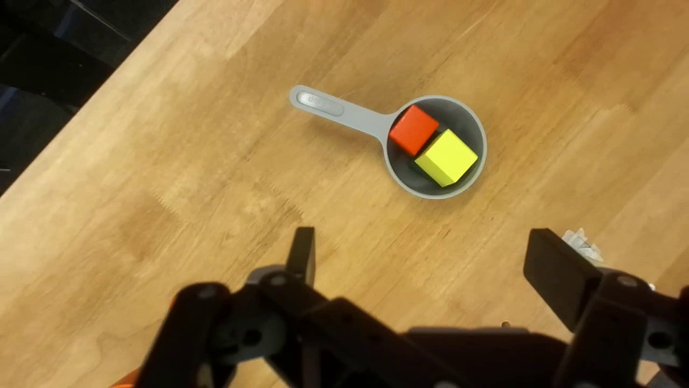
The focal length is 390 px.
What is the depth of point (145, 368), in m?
0.082
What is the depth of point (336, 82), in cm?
38.0
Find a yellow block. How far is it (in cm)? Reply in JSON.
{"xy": [446, 157], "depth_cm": 31.9}
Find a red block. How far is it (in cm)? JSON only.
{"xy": [414, 130], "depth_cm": 32.3}
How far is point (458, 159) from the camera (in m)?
0.320
